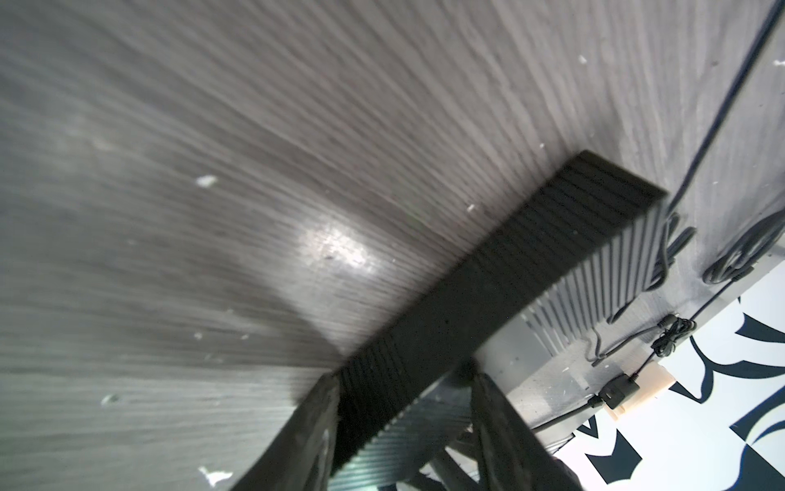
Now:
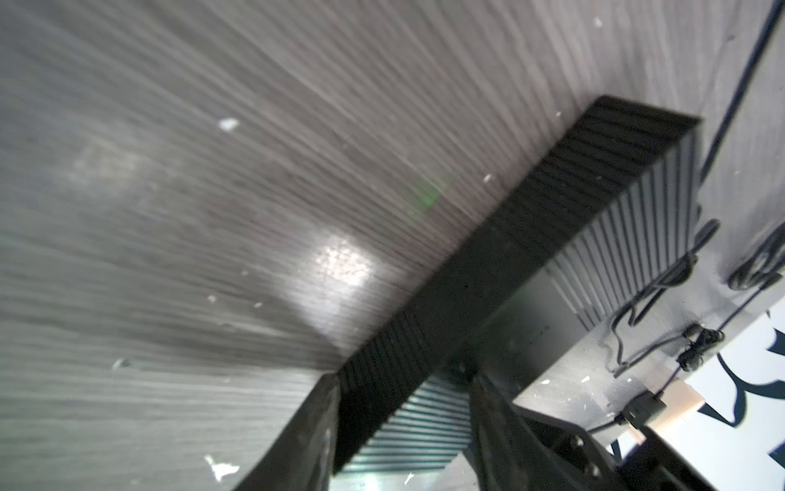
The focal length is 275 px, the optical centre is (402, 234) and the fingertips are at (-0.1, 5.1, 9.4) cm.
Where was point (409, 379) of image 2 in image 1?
[402, 395]
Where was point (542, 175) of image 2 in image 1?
[524, 219]
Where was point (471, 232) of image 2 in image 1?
[456, 258]
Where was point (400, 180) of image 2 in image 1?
[383, 216]
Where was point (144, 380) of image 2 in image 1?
[134, 411]
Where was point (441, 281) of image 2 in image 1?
[424, 312]
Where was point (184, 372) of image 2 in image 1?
[173, 400]
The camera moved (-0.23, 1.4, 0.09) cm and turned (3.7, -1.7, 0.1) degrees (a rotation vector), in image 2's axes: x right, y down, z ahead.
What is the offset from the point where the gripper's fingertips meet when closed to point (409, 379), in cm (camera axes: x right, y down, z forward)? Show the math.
Match in image 1: (402, 395)
Lens distortion: small
Corrected for the turn = (402, 395) rotated by (-3.7, 1.7, -0.1) degrees = (411, 420)
Disparity in y = 420 - 379 = 41 px
Pixels from centre = 420 - 234 = 186 px
Depth = (focal length × move down - pixels from centre × move ahead) / disparity = (275 × 1.4 - 186 × 0.09) / 41 = (385 - 16.74) / 41 = 368.26 / 41 = 9.0 cm
Right of the camera ≈ 0.3 cm
Down from the camera ≈ 4.4 cm
Offset = (right, down, depth) - fingertips = (0.3, 4.4, 9.0) - (-0.1, 5.1, 9.4) = (0.4, -0.7, -0.4) cm
Between the fingers? yes
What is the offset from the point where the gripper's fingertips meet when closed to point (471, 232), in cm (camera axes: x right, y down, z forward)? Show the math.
Match in image 1: (456, 258)
Lens distortion: small
Corrected for the turn = (456, 258) rotated by (-3.7, 1.7, -0.1) degrees = (465, 276)
Disparity in y = 276 - 232 = 44 px
Pixels from centre = 276 - 234 = 42 px
Depth = (focal length × move down - pixels from centre × move ahead) / disparity = (275 × 1.4 - 42 × 0.09) / 44 = (385 - 3.78) / 44 = 381.22 / 44 = 8.7 cm
Right of the camera = (x - centre x) × depth / focal length = (471 - 402) × 8.7 / 275 = 2.2 cm
Down from the camera = (y - centre y) × depth / focal length = (232 - 234) × 8.7 / 275 = -0.1 cm
Offset = (right, down, depth) - fingertips = (2.2, -0.1, 8.7) - (-0.1, 5.1, 9.4) = (2.3, -5.2, -0.7) cm
Between the fingers? no
